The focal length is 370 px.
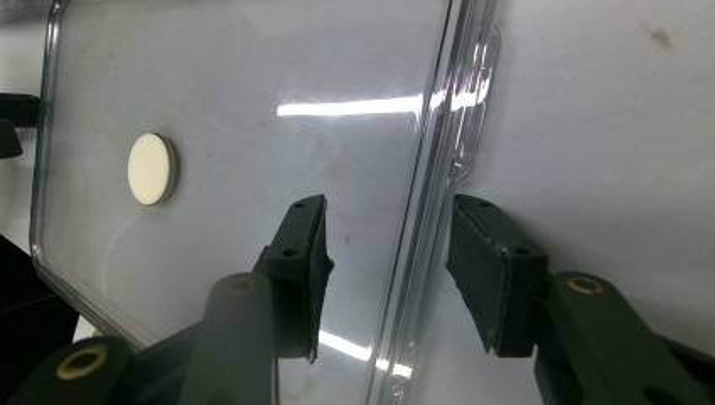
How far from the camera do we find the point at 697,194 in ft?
0.259

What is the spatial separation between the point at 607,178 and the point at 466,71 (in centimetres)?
4.6

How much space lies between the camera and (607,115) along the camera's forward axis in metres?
0.087

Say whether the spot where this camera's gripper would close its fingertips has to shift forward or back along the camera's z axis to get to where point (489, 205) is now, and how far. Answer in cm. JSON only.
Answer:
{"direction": "back", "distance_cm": 1.8}

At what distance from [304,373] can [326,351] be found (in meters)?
0.015

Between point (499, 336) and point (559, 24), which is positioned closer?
point (499, 336)

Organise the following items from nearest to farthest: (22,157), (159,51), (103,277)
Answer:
(159,51) < (103,277) < (22,157)

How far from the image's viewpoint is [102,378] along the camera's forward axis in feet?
0.161

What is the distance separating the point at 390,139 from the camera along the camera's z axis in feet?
0.388

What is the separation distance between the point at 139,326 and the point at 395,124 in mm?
182

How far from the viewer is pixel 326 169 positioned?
131mm

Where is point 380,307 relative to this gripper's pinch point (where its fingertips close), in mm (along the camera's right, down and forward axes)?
(-1, 28, 8)

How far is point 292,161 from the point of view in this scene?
5.51 inches

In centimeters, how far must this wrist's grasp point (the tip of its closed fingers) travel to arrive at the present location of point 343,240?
2.2

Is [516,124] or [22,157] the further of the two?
[22,157]

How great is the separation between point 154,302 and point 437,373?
154 millimetres

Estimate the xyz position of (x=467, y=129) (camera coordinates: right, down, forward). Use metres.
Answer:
(0.032, -0.021, 0.105)

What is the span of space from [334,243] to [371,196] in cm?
2.2

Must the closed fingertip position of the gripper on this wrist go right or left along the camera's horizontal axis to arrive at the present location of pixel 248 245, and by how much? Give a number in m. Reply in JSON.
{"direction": "left", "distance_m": 0.054}

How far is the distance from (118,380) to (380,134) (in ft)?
0.307

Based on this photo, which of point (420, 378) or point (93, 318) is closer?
point (420, 378)

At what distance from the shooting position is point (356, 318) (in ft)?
0.411

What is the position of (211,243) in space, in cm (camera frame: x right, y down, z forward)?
(-6.6, 1.9, 16.6)

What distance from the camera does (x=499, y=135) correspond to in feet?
0.329

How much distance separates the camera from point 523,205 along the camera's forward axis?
97 millimetres

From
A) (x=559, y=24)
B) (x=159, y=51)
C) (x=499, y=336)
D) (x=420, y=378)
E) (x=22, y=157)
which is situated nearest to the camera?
(x=499, y=336)

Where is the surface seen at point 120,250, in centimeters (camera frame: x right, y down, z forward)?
(-13.6, 2.8, 20.9)
